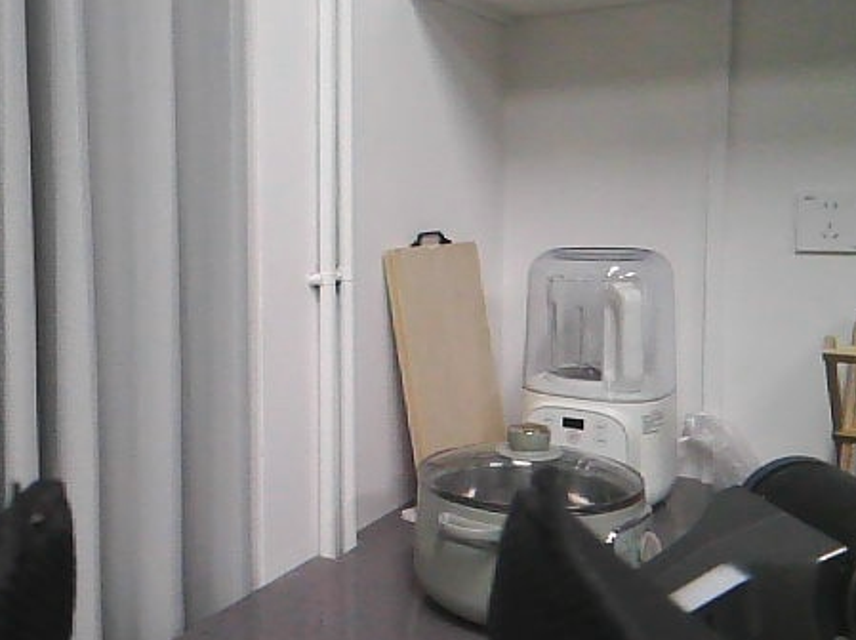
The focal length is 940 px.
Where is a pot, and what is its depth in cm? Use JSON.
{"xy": [458, 562], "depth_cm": 98.0}
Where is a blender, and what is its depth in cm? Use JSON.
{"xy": [603, 349], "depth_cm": 135.7}
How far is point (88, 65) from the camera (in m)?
0.885
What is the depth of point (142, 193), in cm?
94.0
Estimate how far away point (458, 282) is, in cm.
143.9
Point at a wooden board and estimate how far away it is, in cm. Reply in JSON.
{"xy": [441, 349], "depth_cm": 137.1}
